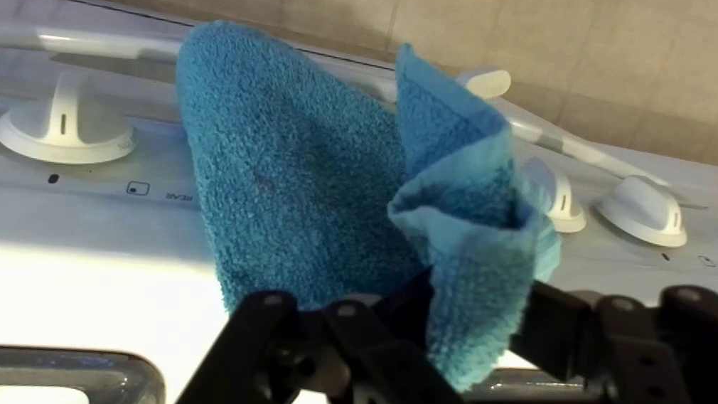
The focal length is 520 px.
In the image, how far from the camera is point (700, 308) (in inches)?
4.60

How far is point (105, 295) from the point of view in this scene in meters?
0.204

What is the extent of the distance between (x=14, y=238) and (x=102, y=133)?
65 mm

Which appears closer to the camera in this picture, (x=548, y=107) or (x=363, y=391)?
(x=363, y=391)

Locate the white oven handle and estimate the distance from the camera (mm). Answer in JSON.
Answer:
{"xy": [99, 43], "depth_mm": 310}

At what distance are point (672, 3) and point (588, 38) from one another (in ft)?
0.688

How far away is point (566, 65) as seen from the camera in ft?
3.942

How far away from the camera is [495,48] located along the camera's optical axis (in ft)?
3.804

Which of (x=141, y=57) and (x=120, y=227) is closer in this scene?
(x=120, y=227)

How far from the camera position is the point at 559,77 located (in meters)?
1.208

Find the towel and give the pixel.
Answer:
(305, 169)

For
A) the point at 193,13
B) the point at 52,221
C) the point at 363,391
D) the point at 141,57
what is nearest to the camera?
the point at 363,391

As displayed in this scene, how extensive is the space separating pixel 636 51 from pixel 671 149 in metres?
0.286

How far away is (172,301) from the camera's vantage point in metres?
0.211

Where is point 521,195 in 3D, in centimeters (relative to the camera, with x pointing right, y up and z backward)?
(4.6, 0.2, -14.6)

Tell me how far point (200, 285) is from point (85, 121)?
9.3 cm

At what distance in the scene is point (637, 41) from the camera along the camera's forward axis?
1209mm

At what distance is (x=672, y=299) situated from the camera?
123mm

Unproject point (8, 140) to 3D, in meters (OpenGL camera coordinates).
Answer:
(-0.150, 0.026, -0.226)
